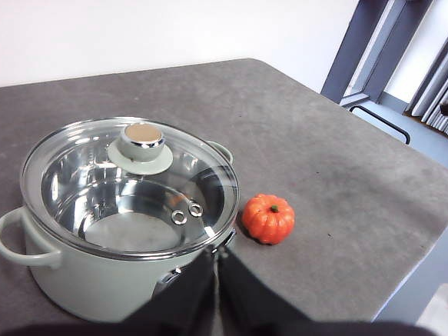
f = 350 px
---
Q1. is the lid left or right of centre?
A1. left

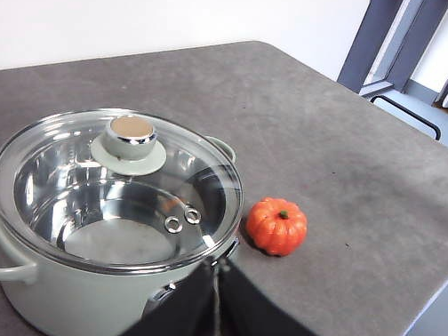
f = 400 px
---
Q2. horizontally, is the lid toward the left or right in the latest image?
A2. left

